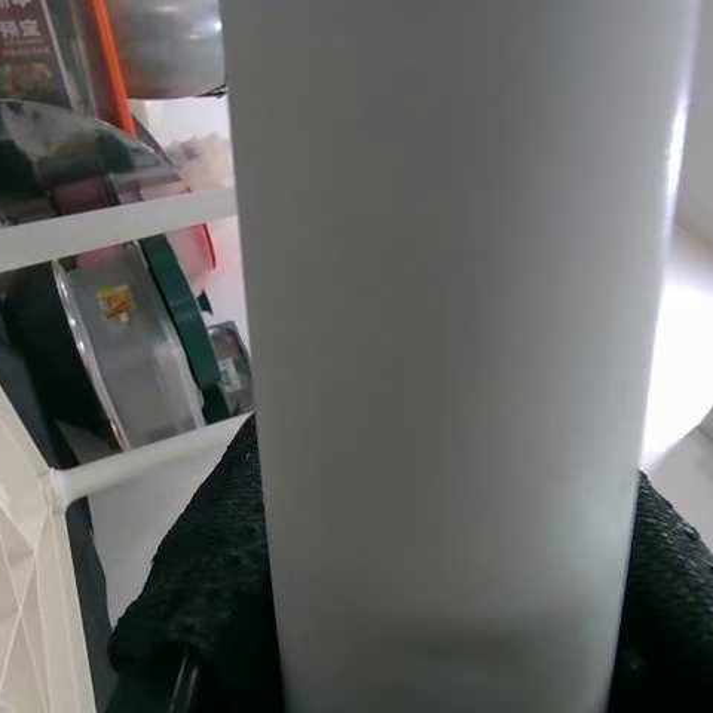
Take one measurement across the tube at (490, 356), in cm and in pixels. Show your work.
Physical size ≈ 4.3 cm
Edges: (254, 356), (652, 356)
Size in pixels = 652 - 254 = 398 px
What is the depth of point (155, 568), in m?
0.06
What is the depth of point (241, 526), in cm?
6.4
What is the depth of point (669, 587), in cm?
6.0
